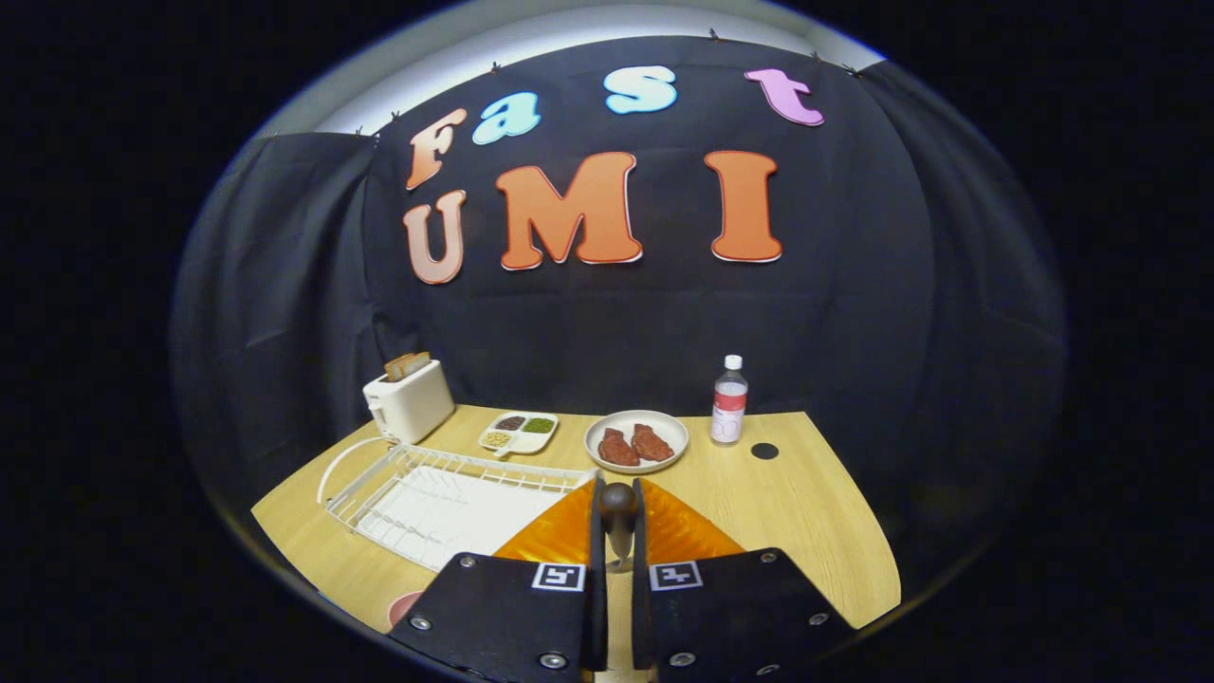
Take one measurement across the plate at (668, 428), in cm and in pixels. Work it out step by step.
True span ≈ 19.6 cm
Edge pixels: (584, 442), (688, 442)
Apparent span = 688 - 584 = 104 px
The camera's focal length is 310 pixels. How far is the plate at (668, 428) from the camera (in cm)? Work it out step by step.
Depth = focal length * true span / apparent span = 310 * 19.6 / 104 = 58.4 cm
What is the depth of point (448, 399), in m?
0.698
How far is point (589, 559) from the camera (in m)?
0.074
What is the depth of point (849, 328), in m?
0.553
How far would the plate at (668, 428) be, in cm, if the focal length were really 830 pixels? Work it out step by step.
Depth = focal length * true span / apparent span = 830 * 19.6 / 104 = 156.4 cm
